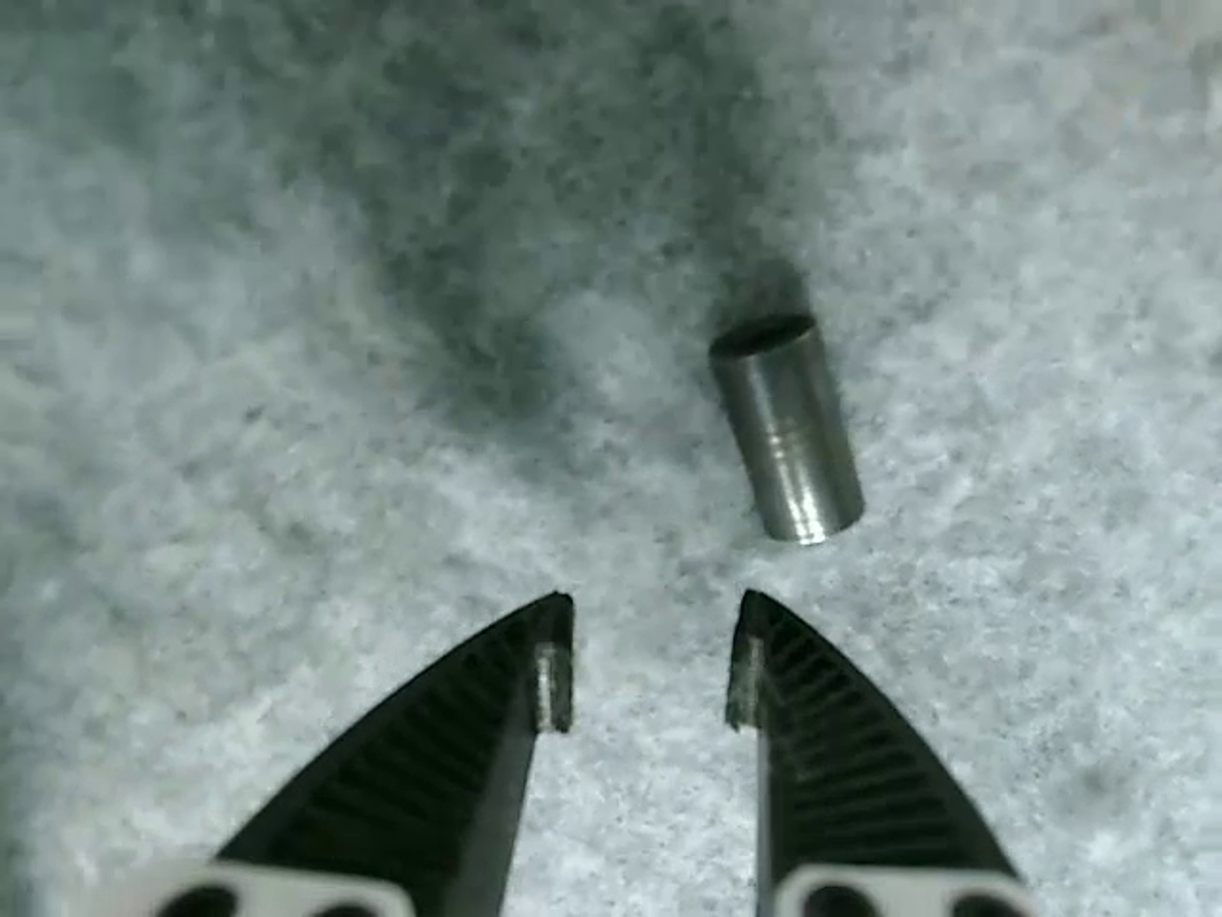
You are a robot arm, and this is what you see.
the short grey metal sleeve at <787, 430> measured width:
1.7 centimeters
length estimate for the short grey metal sleeve at <787, 430>:
3.7 centimeters
